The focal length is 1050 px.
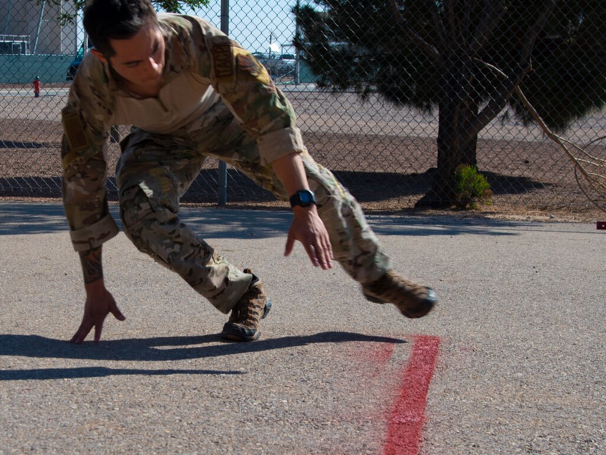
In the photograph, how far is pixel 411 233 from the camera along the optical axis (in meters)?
7.87

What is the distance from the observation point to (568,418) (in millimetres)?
3179

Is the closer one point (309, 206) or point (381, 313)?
point (309, 206)

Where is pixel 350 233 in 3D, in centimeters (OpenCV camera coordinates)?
(17, 2, 384)

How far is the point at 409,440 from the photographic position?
2.92 meters

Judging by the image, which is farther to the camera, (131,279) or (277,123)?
(131,279)

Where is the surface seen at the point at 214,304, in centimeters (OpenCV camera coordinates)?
(-35, 30, 407)

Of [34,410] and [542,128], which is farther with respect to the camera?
[542,128]

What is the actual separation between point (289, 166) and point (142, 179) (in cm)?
68

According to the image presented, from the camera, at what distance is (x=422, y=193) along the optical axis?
11871 millimetres

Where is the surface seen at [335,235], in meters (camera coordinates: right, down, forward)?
(0.12, 0.03, 3.81)

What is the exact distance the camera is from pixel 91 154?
378cm

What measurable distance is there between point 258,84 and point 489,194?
24.4ft

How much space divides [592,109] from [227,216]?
5.51 meters

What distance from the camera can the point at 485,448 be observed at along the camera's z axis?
2.88m

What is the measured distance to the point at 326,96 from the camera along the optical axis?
41.3ft

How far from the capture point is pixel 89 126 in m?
3.73

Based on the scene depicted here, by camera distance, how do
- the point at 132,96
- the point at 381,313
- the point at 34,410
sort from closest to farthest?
the point at 34,410 → the point at 132,96 → the point at 381,313

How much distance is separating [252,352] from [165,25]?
122 centimetres

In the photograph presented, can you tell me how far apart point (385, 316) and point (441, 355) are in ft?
2.42

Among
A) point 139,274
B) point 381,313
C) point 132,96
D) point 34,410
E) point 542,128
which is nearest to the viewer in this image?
point 34,410

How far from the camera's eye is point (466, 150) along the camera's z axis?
1102 centimetres

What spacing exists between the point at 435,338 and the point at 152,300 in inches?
56.0
